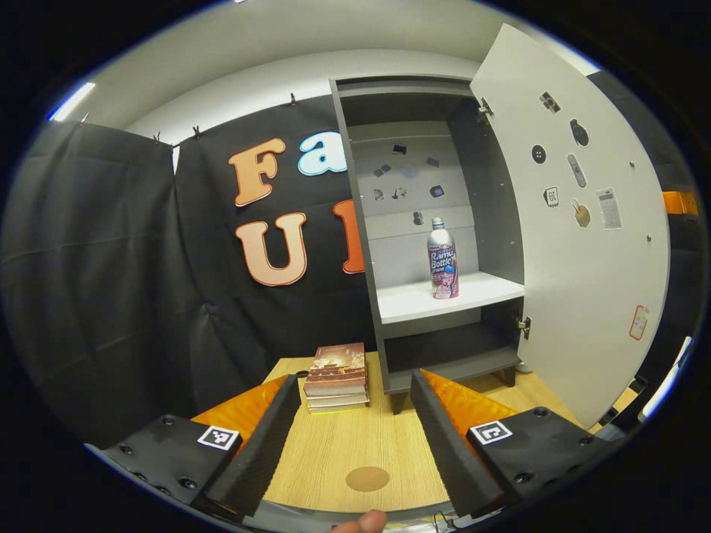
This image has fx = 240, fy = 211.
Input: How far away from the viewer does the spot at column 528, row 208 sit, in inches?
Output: 15.0 in.
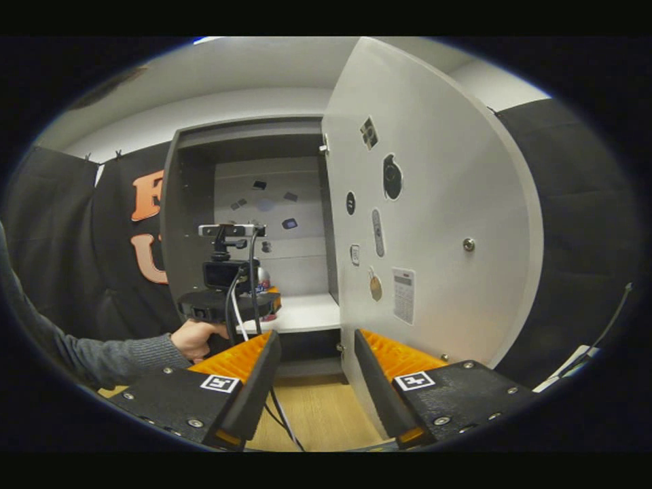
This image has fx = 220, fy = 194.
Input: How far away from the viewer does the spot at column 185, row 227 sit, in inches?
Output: 17.5 in.
